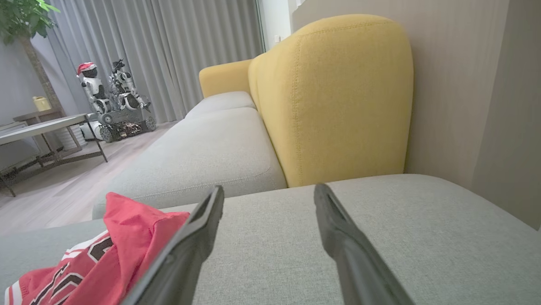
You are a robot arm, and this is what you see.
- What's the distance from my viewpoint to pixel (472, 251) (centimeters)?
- Roughly 24.9 cm.
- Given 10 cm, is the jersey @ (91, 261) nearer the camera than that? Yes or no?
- No
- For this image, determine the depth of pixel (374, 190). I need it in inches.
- Maybe 16.0 in.
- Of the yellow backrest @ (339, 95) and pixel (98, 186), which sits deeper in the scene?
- Probably pixel (98, 186).
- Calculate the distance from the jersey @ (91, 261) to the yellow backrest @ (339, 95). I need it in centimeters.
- About 50.5 cm apart.
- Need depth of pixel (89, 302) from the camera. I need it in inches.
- Its depth is about 7.7 in.
